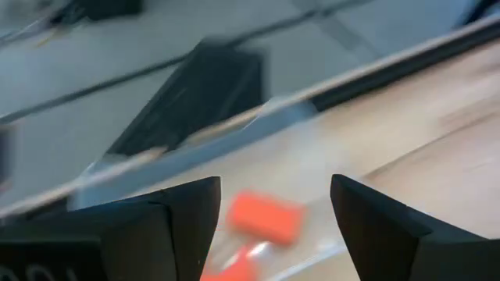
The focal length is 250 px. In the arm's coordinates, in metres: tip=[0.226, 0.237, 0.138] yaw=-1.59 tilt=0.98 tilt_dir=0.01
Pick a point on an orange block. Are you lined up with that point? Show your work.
Orange block: pixel (266, 217)
Where the gripper would land if it went straight down: (270, 258)
Offset right in the image ≈ -0.003 m
Offset up in the image ≈ 0.026 m
Image right, in the arm's axes = (cos(yaw), sin(yaw)) = (cos(-1.59), sin(-1.59)) = (-0.019, -1.000)
Image up, in the arm's axes = (-sin(yaw), cos(yaw)) = (1.000, -0.019)
Move = offset right × image right + offset up × image up = -0.003 × (-0.019, -1.000) + 0.026 × (1.000, -0.019) = (0.026, 0.003) m
New position = tip + move = (0.226, 0.237) + (0.026, 0.003) = (0.252, 0.240) m
Distance to move = √(0.026² + 0.003²) = 0.026 m
Lined up (within 0.02 m)? 0.026 ≥ 0.02, so no
